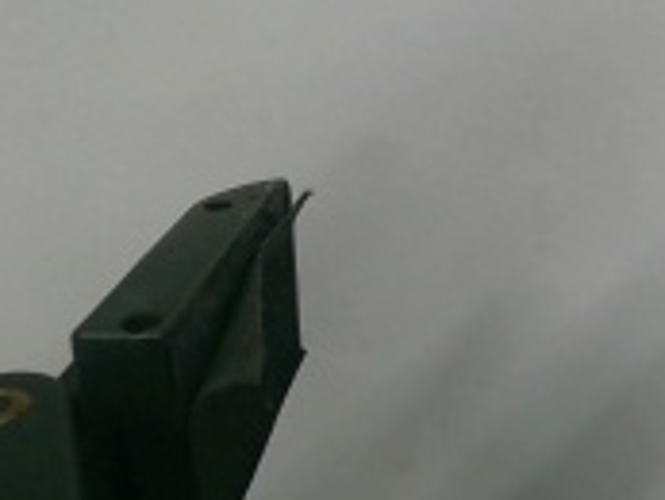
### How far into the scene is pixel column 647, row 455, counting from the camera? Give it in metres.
0.120

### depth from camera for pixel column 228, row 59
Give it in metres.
0.153

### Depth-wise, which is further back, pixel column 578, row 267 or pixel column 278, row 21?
pixel column 278, row 21

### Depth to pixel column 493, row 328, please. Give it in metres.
0.130

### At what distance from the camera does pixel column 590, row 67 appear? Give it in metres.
0.139

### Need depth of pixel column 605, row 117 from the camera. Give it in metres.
0.135

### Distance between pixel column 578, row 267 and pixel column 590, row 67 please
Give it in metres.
0.036

